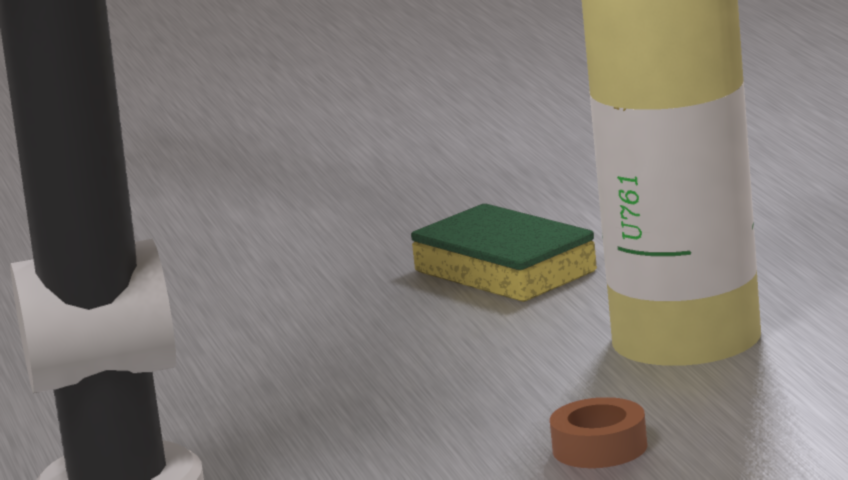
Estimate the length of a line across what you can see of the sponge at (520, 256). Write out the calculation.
Physical size ~ 11.6 cm
Opposite edges: (416, 230), (588, 273)
Size in the image = sqrt((588 - 416)**2 + (273 - 230)**2) = 177 px
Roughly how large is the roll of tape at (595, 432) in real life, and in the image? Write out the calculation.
Physical size ~ 5.1 cm
Opposite edges: (551, 436), (645, 428)
Size in the image = sqrt((645 - 551)**2 + (436 - 428)**2) = 94 px
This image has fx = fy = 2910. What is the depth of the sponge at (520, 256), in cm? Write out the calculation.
Depth = focal length * physical size / size in the image = 2910 * 11.6 / 177 = 190.7 cm
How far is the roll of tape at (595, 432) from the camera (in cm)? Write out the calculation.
Depth = focal length * physical size / size in the image = 2910 * 5.1 / 94 = 157.9 cm
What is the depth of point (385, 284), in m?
1.854
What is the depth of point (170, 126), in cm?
223.0
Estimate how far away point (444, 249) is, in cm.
183.9
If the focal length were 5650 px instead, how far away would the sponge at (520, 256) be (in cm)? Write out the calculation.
Depth = focal length * physical size / size in the image = 5650 * 11.6 / 177 = 370.3 cm
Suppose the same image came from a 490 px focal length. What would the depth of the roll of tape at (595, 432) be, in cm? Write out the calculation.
Depth = focal length * physical size / size in the image = 490 * 5.1 / 94 = 26.6 cm
